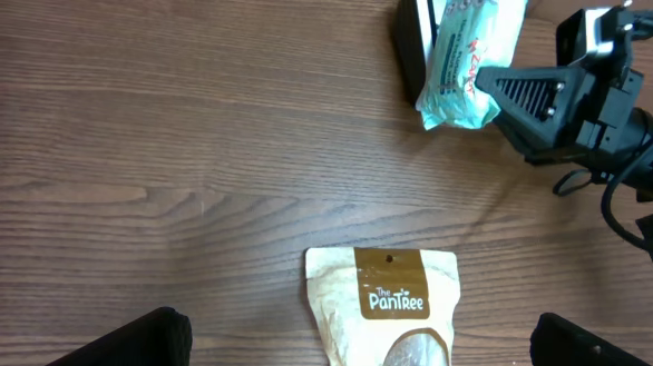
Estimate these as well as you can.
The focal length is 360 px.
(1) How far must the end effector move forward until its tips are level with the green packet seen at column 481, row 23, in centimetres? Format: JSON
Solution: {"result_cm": 23.2}
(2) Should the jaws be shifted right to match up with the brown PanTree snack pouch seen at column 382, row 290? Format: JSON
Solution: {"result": true}
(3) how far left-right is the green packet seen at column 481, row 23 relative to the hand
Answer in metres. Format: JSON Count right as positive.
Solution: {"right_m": 0.093}
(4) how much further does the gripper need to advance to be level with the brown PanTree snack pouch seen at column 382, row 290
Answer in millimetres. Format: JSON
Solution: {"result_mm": 178}
